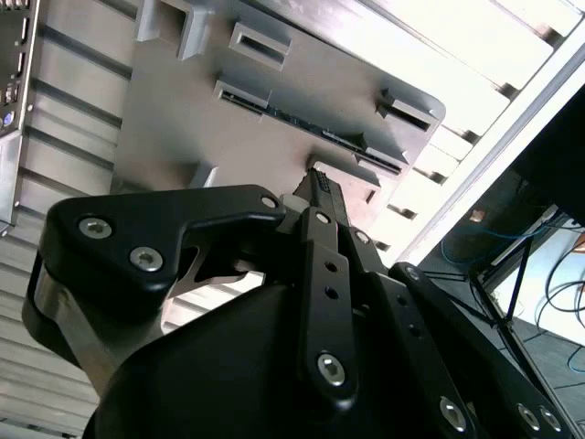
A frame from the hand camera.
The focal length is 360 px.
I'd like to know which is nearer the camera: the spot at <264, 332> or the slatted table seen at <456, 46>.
The spot at <264, 332>
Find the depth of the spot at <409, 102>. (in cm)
25.7 cm
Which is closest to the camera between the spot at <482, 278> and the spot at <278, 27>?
The spot at <278, 27>
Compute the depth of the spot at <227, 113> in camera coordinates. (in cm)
26.4 cm
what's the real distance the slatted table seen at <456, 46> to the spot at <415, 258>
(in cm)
18.3 cm
